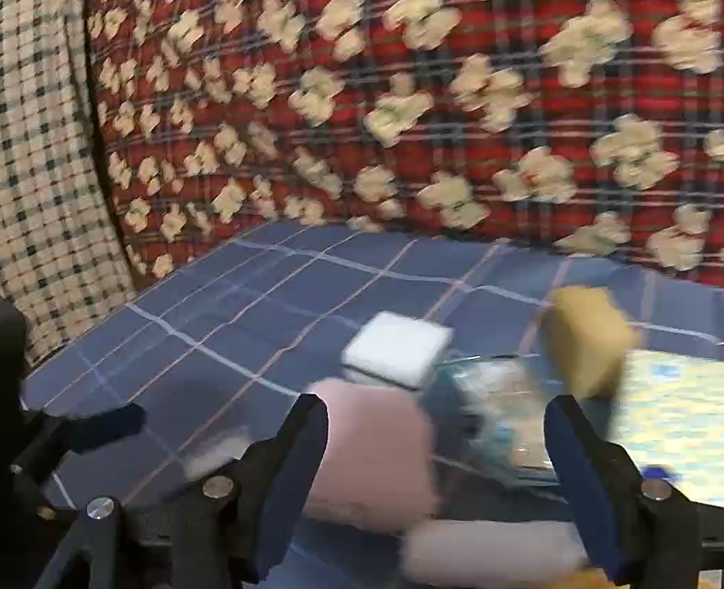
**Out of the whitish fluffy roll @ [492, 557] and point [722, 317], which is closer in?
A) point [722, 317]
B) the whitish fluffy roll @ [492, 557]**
B

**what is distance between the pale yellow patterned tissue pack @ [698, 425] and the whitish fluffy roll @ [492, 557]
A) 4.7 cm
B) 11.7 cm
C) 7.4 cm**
B

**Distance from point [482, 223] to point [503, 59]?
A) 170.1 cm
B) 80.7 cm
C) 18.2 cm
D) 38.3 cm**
C

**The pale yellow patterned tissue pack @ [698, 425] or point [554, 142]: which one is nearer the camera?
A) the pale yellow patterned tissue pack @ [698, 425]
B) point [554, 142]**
A

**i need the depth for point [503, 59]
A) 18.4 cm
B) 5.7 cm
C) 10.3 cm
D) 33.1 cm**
D

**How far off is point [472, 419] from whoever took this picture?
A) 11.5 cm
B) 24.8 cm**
B

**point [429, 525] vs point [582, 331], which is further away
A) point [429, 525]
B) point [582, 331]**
B

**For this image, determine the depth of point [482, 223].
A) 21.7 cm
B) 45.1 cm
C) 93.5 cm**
B

